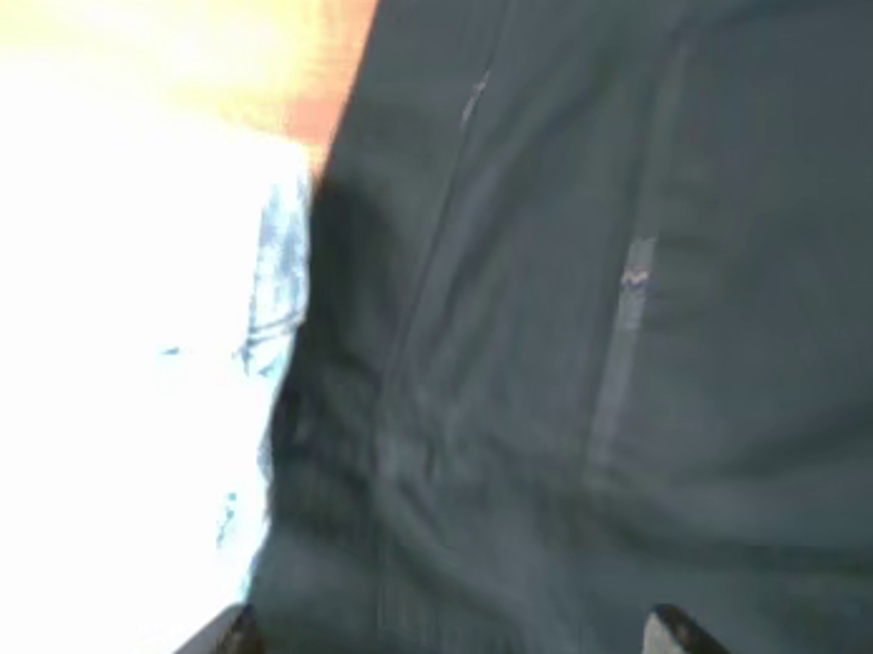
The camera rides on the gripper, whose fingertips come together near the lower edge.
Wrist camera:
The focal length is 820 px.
Question: Looking at the image, does the black fabric at (778,350) sit to the right of the end effector? (Y/N)
Answer: Y.

Question: Looking down the gripper's axis, how far ahead of the tips is the black fabric at (778,350), in inches?
Answer: 5.6 inches.

